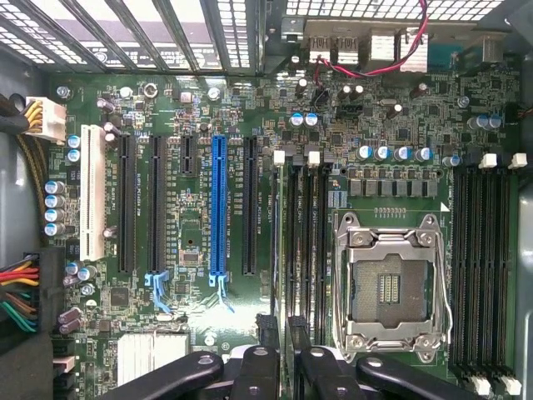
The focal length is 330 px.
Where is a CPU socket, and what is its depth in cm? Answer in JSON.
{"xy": [391, 306], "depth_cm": 22.4}
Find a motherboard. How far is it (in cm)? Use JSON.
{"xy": [221, 200], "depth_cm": 21.7}
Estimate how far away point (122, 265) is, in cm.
21.6
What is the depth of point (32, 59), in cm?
20.1
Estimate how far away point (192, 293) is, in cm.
22.4
